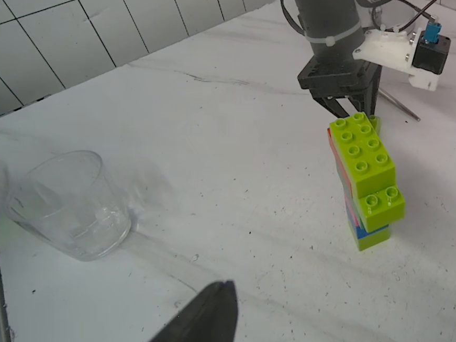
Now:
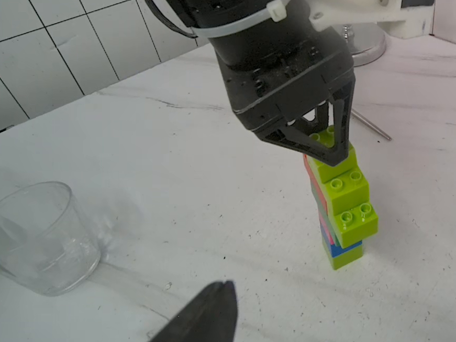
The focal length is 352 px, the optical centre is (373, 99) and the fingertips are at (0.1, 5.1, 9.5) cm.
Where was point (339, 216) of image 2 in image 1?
[364, 200]
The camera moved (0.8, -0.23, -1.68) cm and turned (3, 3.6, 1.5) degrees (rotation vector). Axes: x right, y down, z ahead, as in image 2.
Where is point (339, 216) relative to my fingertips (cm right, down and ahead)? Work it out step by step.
Same point in image 1: (364, 200)
Lens distortion: small
Without the rotation = (364, 200) rotated by (-3, -3.6, -1.5) degrees = (344, 221)
Shift in x = 344 − 339 = 5 px, too small to triangulate
Estimated depth ≈ 27.1 cm
Right of the camera ≈ -2.6 cm
Down from the camera ≈ 8.4 cm
From the fingertips = (right, down, depth) − fingertips = (-2.6, 8.4, 27.1) − (0.1, 5.1, 9.5) = (-2.7, 3.3, 17.6) cm
Between the fingers? no
